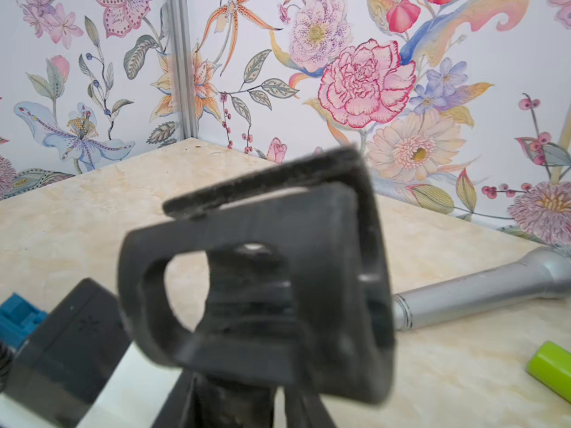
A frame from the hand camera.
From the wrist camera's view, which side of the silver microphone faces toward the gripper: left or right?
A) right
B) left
B
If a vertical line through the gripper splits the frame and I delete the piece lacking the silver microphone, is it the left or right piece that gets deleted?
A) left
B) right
A
